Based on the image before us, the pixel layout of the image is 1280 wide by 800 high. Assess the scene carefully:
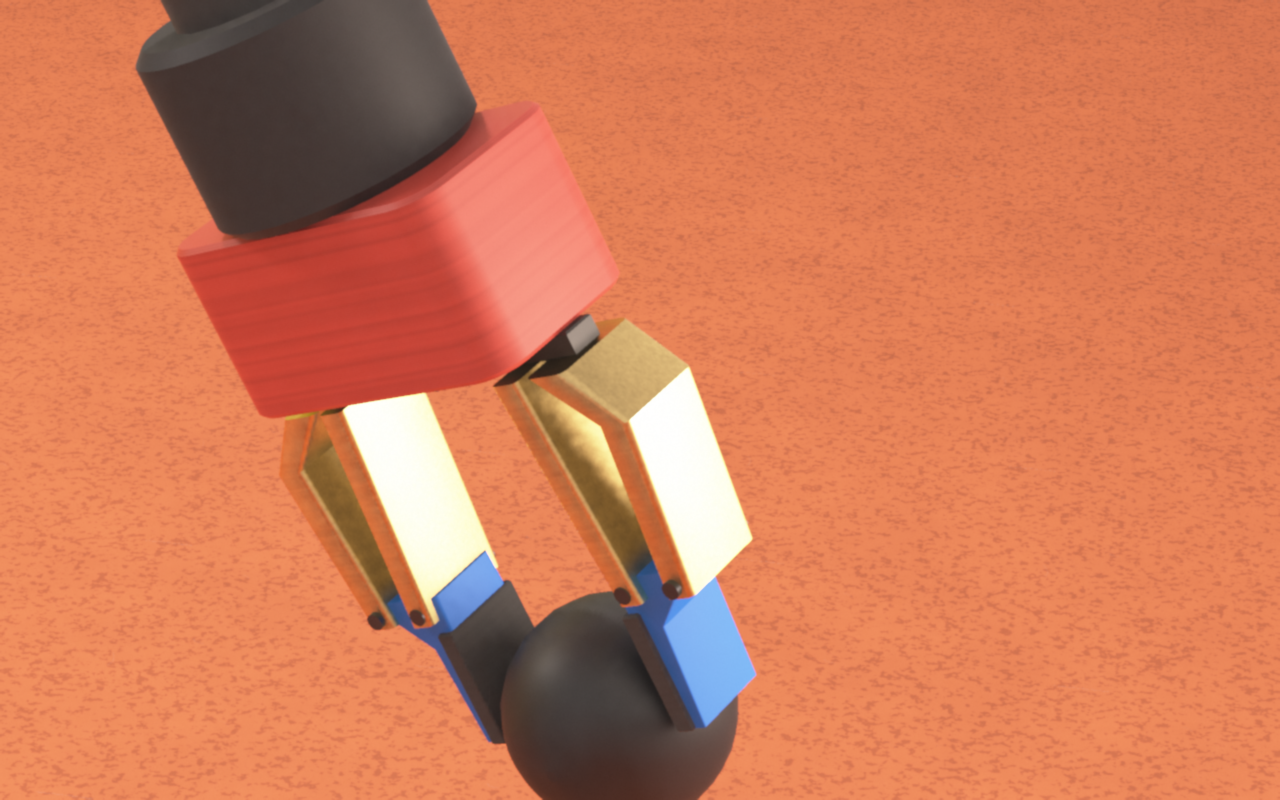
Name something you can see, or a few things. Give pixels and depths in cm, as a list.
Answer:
- ball (601, 714): 83.0 cm

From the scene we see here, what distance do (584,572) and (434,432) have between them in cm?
81.9

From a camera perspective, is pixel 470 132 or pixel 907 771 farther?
pixel 907 771

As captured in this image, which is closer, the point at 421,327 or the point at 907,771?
the point at 421,327

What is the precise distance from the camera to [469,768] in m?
1.470

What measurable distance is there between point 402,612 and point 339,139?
5.50 inches

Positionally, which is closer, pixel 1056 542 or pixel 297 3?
pixel 297 3

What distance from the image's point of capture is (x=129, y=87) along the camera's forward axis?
2526 millimetres

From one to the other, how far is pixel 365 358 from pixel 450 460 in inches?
2.70

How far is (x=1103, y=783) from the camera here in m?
1.470

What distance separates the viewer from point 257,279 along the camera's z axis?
0.811 m

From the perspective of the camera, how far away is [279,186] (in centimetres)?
78.4

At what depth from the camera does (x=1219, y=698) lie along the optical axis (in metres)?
1.555

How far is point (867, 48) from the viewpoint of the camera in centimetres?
269.0

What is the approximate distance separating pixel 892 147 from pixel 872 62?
0.242 meters

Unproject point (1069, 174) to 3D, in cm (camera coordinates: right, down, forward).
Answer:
(28.2, -14.8, 236.5)

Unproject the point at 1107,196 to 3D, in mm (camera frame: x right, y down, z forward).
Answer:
(301, -131, 2316)

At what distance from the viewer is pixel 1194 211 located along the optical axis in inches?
90.04
